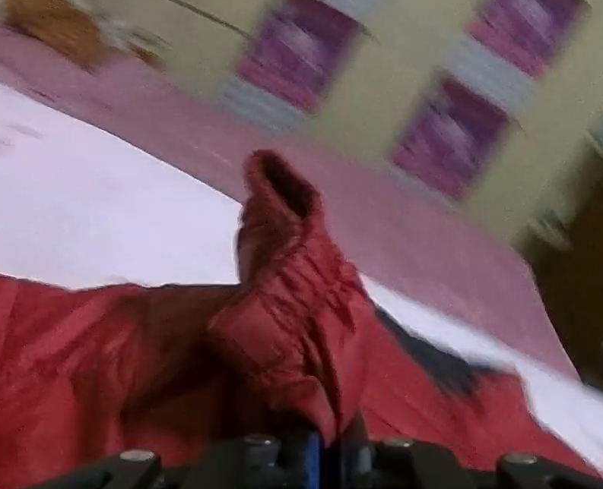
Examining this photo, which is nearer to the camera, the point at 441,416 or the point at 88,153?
the point at 441,416

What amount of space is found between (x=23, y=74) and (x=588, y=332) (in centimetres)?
321.8

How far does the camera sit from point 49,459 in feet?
0.63

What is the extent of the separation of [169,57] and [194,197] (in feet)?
6.52

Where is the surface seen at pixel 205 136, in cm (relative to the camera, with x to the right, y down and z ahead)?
(-27.4, -31.0, 156.9)

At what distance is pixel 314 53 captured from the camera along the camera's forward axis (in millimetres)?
2232

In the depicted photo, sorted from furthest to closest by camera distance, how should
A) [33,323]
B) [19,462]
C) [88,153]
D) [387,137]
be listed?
[387,137] → [88,153] → [33,323] → [19,462]

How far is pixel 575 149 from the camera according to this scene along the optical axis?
225.1 cm

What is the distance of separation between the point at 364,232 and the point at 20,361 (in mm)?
1243

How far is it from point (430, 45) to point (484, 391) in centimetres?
204.1

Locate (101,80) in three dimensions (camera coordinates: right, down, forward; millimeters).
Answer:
(-571, -472, 1482)

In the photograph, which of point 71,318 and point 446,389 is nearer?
point 71,318

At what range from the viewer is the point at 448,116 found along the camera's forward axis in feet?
7.48

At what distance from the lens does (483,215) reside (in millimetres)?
2448

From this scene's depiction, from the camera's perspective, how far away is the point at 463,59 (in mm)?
2169

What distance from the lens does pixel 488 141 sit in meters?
2.30

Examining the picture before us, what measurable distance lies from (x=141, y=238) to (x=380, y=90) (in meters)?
2.02

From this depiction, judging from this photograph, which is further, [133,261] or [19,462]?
[133,261]

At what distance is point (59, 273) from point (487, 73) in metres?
2.19

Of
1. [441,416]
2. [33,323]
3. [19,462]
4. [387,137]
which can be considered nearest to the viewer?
[19,462]

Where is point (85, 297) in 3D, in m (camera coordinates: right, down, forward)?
(-0.118, 0.028, 0.290)

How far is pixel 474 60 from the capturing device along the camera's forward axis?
7.097 feet

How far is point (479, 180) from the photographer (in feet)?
7.80
